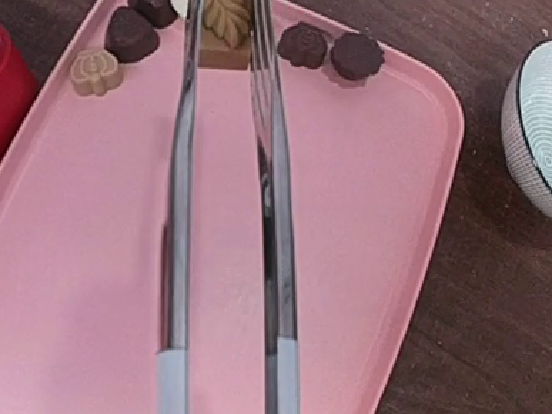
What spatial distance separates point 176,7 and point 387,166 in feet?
0.473

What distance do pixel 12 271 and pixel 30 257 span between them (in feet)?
0.041

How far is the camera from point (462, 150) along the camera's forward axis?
27.7 centimetres

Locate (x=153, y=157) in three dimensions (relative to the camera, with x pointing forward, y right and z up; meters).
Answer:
(0.242, -0.063, 0.025)

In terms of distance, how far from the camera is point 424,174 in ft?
0.872

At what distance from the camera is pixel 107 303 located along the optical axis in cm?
22.2

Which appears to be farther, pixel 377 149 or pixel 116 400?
pixel 377 149

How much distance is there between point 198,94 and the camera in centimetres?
25.3

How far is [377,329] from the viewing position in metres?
0.242

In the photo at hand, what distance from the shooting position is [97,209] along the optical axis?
0.757 ft

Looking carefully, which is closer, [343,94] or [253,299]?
[253,299]

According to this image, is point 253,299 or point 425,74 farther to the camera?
point 425,74

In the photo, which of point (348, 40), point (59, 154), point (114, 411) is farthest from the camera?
point (348, 40)

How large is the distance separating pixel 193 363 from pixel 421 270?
123 millimetres

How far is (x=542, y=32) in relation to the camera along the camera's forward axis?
317 mm

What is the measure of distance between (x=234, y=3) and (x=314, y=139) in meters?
0.118

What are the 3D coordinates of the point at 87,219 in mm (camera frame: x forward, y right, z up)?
(229, -94, -6)

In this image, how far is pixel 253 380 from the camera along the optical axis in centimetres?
22.6

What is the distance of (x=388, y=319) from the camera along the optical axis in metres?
0.243

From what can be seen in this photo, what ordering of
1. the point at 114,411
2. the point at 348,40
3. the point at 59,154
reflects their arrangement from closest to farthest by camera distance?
the point at 114,411 → the point at 59,154 → the point at 348,40

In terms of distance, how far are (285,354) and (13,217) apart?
0.194 metres

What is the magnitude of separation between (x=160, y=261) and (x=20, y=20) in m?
0.171

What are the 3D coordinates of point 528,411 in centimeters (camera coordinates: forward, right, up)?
(24.9, 15.6, -12.1)
